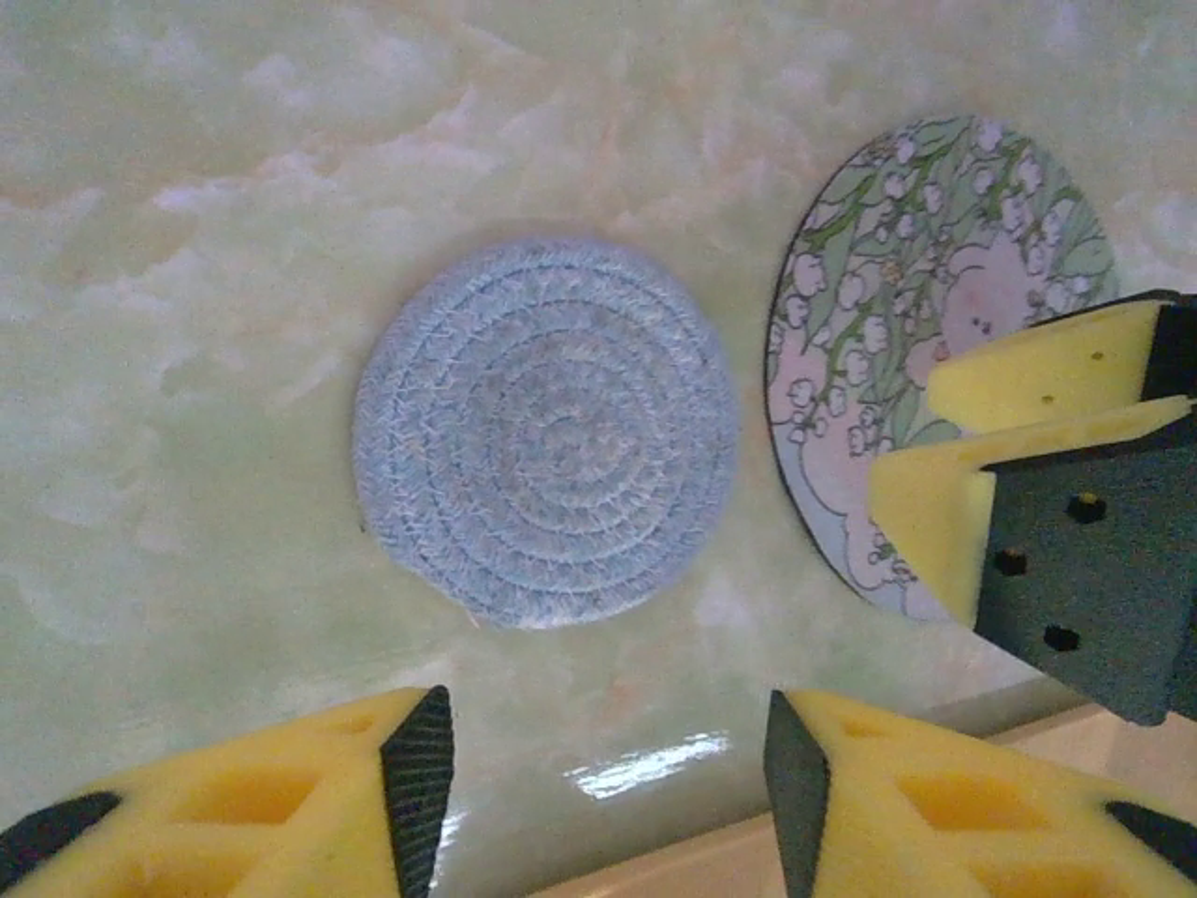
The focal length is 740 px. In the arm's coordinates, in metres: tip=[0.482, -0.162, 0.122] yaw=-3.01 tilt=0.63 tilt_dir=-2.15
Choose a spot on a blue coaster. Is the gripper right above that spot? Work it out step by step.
Blue coaster: pixel (547, 431)
Where the gripper would land: (442, 549)
Offset right in the picture ~ 0.028 m
Offset up in the picture ~ 0.030 m
Picture right, in the arm's axes = (cos(yaw), sin(yaw)) = (cos(-3.01), sin(-3.01)) = (-0.991, -0.131)
Picture up, in the arm's axes = (-sin(yaw), cos(yaw)) = (0.131, -0.991)
Move = offset right * picture right + offset up * picture up = 0.028 * (-0.991, -0.131) + 0.030 * (0.131, -0.991) = (-0.024, -0.033) m
Goal = tip + move = (0.482, -0.162) + (-0.024, -0.033) = (0.458, -0.195) m
Length of the move = sqrt((-0.024)**2 + (-0.033)**2) = 0.041 m
Lined up (within 0.02 m)? 0.041 >= 0.02, so no
